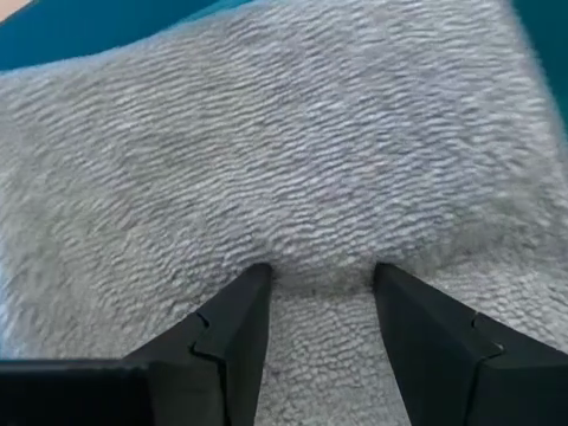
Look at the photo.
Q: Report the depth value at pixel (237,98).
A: Estimated at 11.2 cm.
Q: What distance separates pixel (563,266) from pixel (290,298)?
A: Close to 7.5 cm.
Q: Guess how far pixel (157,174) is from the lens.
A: That's 11.3 cm.
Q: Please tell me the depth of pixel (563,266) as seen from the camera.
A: 10.1 cm or so.
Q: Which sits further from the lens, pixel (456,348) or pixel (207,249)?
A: The more distant is pixel (207,249).
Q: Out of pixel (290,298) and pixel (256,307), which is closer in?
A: That's pixel (256,307).
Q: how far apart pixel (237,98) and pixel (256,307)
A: Roughly 6.2 cm in a straight line.
